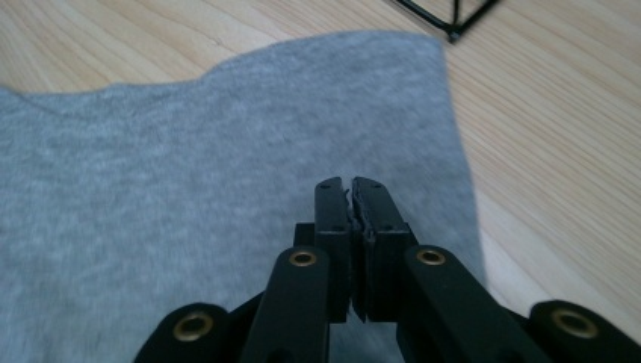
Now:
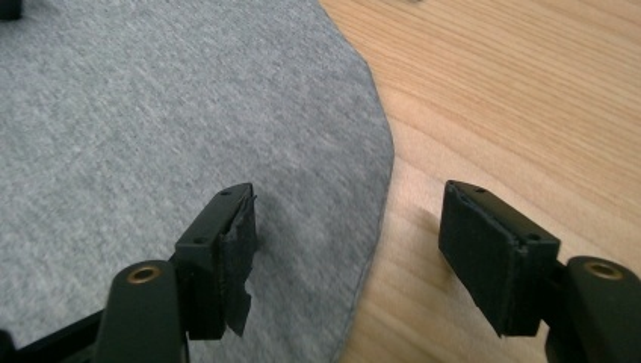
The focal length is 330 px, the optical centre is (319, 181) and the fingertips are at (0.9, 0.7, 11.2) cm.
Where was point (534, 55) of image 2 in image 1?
[560, 122]
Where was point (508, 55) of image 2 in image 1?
[534, 118]
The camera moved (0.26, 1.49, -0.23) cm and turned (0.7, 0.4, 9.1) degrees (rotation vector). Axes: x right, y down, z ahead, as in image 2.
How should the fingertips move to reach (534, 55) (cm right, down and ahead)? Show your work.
Same point in image 1: (560, 122)
Lens distortion: small
With the camera's turn undone = (560, 122) rotated by (-0.7, -0.4, -9.1) degrees = (544, 90)
Disparity in y = 90 - 55 = 35 px
Pixels from centre = 90 - 181 = -91 px
Depth = (focal length * move down - pixels from centre * move ahead) / disparity = (330 * 1.49 - (-91) * (-0.23)) / 35 = (491.7 - 20.93) / 35 = 470.77 / 35 = 13.5 cm
Right of the camera = (x - centre x) * depth / focal length = (534 - 319) * 13.5 / 330 = 8.8 cm
Down from the camera = (y - centre y) * depth / focal length = (55 - 181) * 13.5 / 330 = -5.2 cm
From the fingertips = (right, down, depth) - fingertips = (8.8, -5.2, 13.5) - (0.9, 0.7, 11.2) = (7.9, -5.9, 2.3) cm
Would closing now pinch that exact spot? no
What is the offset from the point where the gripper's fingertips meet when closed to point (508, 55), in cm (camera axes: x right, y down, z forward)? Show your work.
Same point in image 1: (534, 118)
Lens distortion: small
With the camera's turn undone = (534, 118) rotated by (-0.7, -0.4, -9.1) degrees = (518, 90)
Disparity in y = 90 - 55 = 35 px
Pixels from centre = 90 - 181 = -91 px
Depth = (focal length * move down - pixels from centre * move ahead) / disparity = (330 * 1.49 - (-91) * (-0.23)) / 35 = (491.7 - 20.93) / 35 = 470.77 / 35 = 13.5 cm
Right of the camera = (x - centre x) * depth / focal length = (508 - 319) * 13.5 / 330 = 7.7 cm
Down from the camera = (y - centre y) * depth / focal length = (55 - 181) * 13.5 / 330 = -5.2 cm
From the fingertips = (right, down, depth) - fingertips = (7.7, -5.2, 13.5) - (0.9, 0.7, 11.2) = (6.8, -5.9, 2.3) cm
Would closing now pinch that exact spot? no
